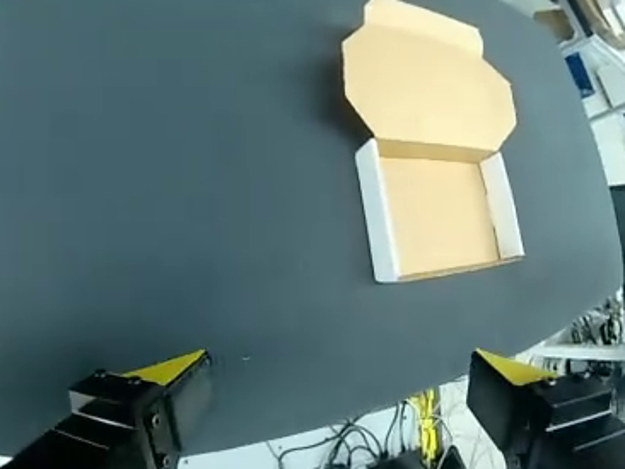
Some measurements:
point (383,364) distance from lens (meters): 0.35
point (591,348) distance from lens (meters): 1.09
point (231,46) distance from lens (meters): 0.36
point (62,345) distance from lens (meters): 0.25
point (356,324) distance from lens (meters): 0.35
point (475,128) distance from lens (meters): 0.40
